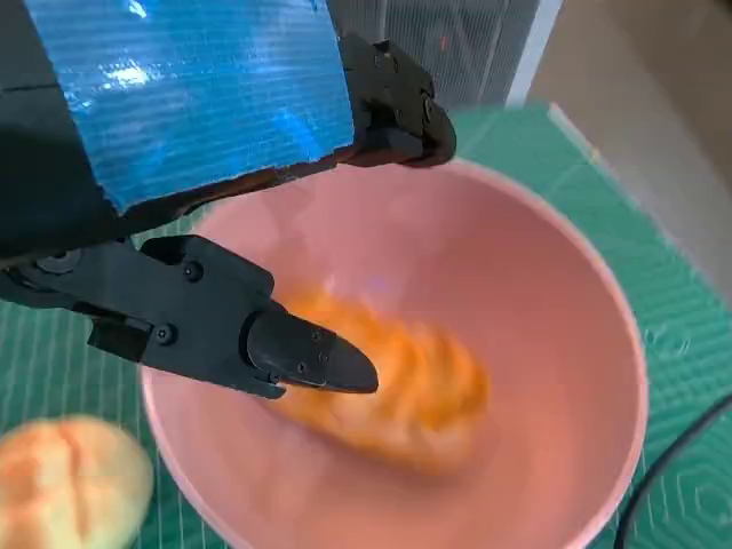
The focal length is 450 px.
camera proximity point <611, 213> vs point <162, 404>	point <162, 404>
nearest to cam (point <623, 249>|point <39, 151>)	point <39, 151>
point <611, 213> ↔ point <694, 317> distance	4 inches
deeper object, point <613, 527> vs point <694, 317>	point <694, 317>
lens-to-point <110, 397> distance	10 inches
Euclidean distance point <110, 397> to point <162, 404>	5 inches
